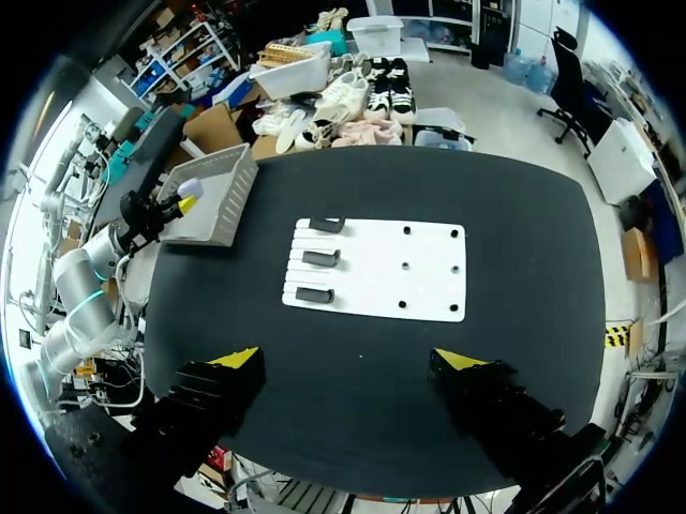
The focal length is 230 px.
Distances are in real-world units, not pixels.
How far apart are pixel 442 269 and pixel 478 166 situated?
0.244 m

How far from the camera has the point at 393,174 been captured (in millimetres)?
405

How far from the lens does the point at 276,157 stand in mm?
492

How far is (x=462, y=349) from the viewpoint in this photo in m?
0.302

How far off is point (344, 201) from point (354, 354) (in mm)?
272

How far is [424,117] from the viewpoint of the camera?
1308 mm

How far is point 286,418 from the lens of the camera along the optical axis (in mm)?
330

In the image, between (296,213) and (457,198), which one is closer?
(457,198)

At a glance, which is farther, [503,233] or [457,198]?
[457,198]

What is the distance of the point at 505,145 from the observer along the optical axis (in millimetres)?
1164

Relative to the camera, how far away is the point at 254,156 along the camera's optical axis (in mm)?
857

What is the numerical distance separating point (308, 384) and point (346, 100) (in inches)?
38.36

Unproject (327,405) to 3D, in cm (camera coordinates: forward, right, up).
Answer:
(32.4, -3.4, -22.6)

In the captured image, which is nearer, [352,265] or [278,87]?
[352,265]

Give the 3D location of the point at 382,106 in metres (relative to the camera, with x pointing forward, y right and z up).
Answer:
(0.715, 0.134, 0.639)

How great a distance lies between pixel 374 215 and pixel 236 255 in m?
0.294

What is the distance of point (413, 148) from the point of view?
16.29 inches
